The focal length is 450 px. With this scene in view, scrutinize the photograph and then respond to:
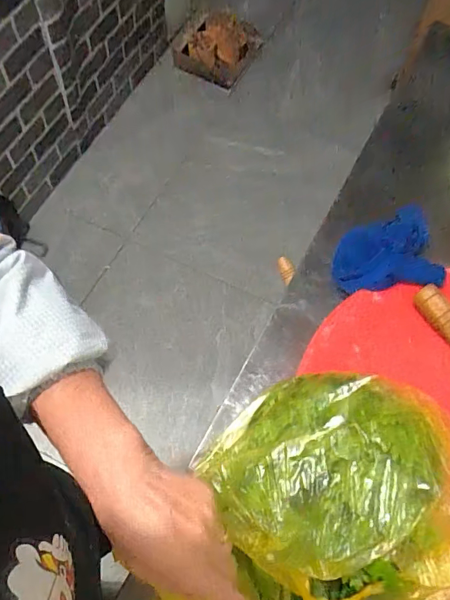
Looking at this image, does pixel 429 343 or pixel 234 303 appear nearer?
pixel 429 343

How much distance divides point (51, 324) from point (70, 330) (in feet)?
0.046

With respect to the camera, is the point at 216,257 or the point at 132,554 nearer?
the point at 132,554

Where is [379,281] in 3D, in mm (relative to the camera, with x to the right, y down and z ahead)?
(197, -12, 618)

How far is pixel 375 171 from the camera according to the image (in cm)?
96.9

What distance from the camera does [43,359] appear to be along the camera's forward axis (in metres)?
0.308

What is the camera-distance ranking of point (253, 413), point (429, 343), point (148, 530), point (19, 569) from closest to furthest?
point (19, 569)
point (148, 530)
point (253, 413)
point (429, 343)

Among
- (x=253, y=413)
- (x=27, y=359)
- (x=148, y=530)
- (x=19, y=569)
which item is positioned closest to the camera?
(x=19, y=569)

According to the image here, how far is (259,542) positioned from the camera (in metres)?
0.299

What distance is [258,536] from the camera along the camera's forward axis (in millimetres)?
302

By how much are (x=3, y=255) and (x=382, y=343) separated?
425 mm

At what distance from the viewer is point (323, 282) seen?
64.0 centimetres

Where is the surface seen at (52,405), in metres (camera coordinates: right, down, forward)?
(-0.124, 0.078, 0.304)

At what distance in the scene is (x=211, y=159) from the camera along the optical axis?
167.6 cm

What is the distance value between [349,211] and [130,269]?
832mm

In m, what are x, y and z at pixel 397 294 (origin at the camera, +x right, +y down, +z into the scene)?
(0.213, 0.004, 0.590)

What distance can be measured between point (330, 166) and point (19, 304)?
168.4 cm

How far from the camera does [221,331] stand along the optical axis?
147.1 centimetres

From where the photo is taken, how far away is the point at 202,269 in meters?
1.601

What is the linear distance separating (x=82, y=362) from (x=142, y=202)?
4.527 feet

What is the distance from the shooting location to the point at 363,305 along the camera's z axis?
58.5 centimetres

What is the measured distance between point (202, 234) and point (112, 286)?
1.181 feet

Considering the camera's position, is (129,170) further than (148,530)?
Yes
